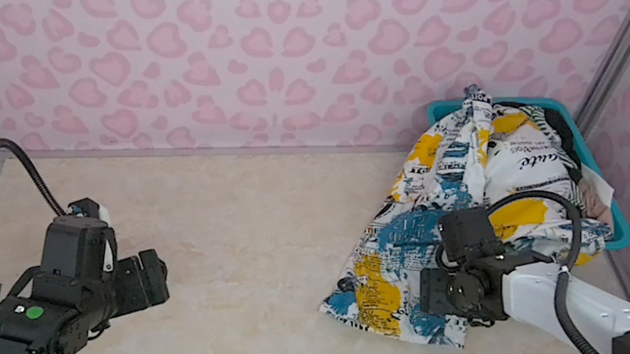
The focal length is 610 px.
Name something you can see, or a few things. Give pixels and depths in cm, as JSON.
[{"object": "white yellow blue printed garment", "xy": [475, 155], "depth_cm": 95.5}, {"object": "teal plastic laundry basket", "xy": [435, 112], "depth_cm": 115.9}]
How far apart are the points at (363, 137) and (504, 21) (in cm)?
33.4
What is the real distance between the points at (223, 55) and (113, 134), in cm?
29.4
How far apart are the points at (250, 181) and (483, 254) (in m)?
0.531
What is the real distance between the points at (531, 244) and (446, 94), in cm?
35.6
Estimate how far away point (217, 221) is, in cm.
112.3
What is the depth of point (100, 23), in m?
1.052
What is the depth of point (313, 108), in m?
1.189
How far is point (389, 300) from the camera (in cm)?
98.7
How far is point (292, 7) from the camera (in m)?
1.034
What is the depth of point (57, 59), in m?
1.104
